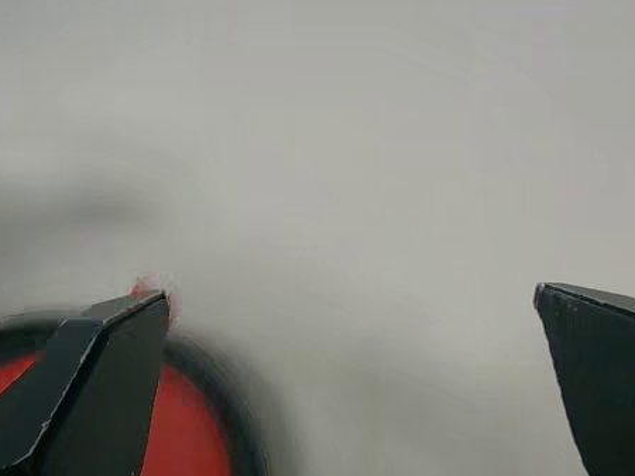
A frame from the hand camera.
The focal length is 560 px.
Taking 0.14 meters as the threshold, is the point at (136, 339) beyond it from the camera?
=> no
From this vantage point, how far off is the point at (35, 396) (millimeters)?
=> Close to 63 millimeters.
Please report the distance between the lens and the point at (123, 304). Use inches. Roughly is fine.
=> That's 4 inches.
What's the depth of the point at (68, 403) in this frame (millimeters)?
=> That's 63 millimeters.
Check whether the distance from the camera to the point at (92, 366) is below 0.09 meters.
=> yes
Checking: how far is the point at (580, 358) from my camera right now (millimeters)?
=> The camera is 91 millimeters from the point at (580, 358).
